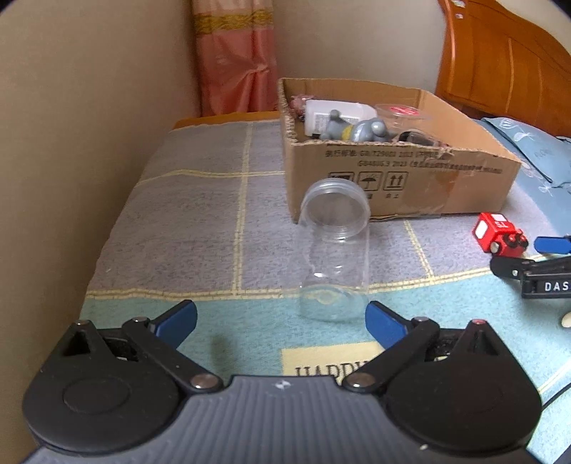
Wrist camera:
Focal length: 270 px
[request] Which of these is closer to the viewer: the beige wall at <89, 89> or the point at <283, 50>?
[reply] the beige wall at <89, 89>
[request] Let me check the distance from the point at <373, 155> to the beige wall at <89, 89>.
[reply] 341 millimeters
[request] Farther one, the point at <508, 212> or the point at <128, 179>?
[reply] the point at <128, 179>
